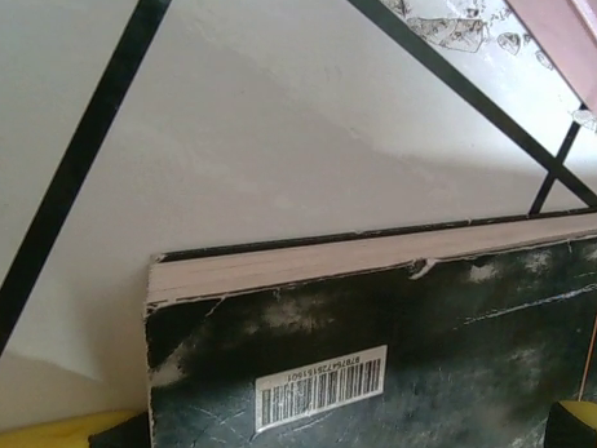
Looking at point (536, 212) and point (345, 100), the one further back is point (536, 212).
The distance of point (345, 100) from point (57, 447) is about 72 mm.
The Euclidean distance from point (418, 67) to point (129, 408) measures 82 mm.
